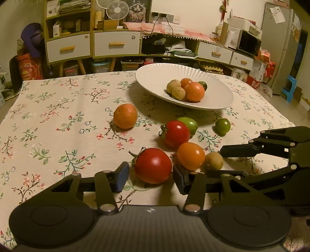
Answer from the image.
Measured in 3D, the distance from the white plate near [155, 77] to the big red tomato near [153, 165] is 9.1 inches.
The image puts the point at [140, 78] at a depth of 10.4 inches.
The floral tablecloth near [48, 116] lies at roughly 8.3 inches from the camera.
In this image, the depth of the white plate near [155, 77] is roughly 12.2 inches.
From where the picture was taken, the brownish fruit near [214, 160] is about 6.4 inches away.
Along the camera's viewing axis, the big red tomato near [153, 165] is 5.5 inches out.
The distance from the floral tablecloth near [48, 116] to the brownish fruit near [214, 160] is 10.7 inches.
